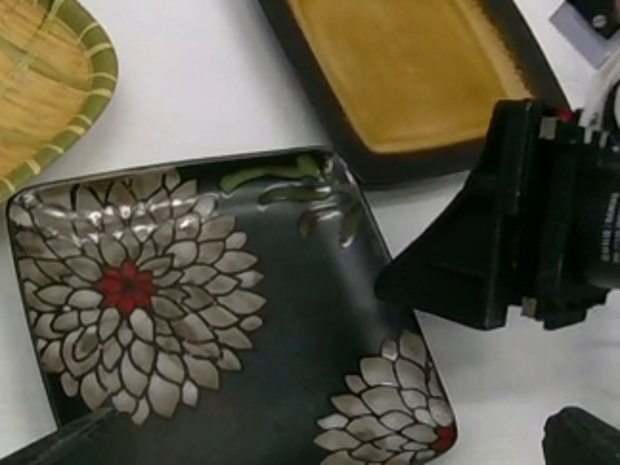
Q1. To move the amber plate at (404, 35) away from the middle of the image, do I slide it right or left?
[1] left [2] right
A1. 2

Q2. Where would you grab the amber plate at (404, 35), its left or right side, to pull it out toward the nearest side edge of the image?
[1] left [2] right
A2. 2

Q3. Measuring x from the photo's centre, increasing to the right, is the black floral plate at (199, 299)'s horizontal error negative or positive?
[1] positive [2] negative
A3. 2

